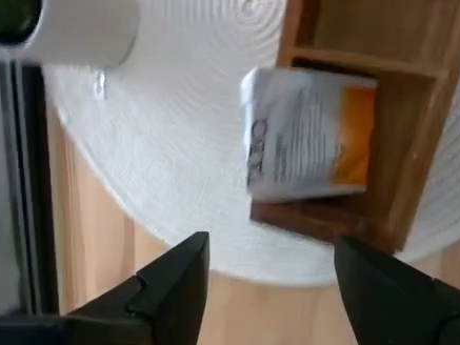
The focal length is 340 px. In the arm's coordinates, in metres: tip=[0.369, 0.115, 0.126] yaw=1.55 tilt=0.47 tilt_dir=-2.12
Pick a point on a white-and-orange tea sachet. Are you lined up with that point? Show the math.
White-and-orange tea sachet: at (311, 133)
Where the gripper would land: (318, 219)
Gap right in the image ≈ -0.006 m
Gap up in the image ≈ 0.041 m
Image right, in the arm's axes = (cos(yaw), sin(yaw)) = (cos(1.55), sin(1.55)) = (0.021, 1.000)
Image up, in the arm's axes = (-sin(yaw), cos(yaw)) = (-1.000, 0.021)
Move = gap right × image right + gap up × image up = -0.006 × (0.021, 1.000) + 0.041 × (-1.000, 0.021) = (-0.041, -0.005) m
Goal = tip + move = (0.369, 0.115) + (-0.041, -0.005) = (0.328, 0.110) m
Length of the move = √((-0.041)² + (-0.005)²) = 0.041 m
Lined up (within 0.02 m)? 0.041 ≥ 0.02, so no
